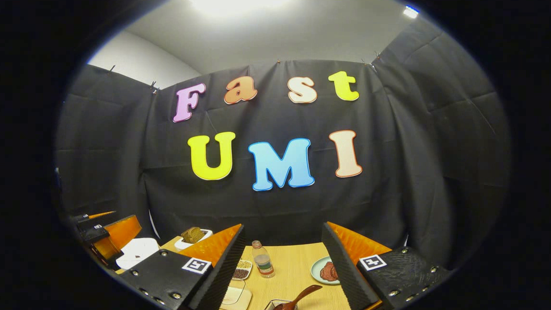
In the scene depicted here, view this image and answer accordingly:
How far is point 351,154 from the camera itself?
832mm

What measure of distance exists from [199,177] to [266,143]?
474mm

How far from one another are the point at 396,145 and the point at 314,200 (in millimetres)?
678

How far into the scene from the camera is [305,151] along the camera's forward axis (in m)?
0.859

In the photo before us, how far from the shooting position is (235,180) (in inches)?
33.46

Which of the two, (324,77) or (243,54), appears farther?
(243,54)

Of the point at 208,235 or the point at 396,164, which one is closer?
the point at 208,235

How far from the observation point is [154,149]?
0.834 m

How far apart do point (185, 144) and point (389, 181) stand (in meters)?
1.325

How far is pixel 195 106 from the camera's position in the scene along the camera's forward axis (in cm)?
93.3

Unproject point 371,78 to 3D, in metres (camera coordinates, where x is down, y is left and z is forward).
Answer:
(-0.717, -0.761, 0.928)

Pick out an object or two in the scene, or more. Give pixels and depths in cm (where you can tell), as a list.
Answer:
- rice cooker (136, 251)
- small bottle (263, 259): 42.1 cm
- white toaster (182, 245): 45.8 cm
- rice tray (235, 297)
- wooden table (300, 263): 50.2 cm
- brown wooden spoon (294, 299)

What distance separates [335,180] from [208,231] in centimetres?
74.7

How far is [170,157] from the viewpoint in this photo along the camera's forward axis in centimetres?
87.0

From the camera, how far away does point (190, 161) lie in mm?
872

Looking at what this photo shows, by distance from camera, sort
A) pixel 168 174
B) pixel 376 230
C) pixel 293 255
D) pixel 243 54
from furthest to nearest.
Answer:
pixel 243 54, pixel 168 174, pixel 376 230, pixel 293 255

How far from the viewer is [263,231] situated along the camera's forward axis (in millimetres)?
791

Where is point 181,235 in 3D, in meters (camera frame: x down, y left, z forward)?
(0.403, 0.428, 0.505)
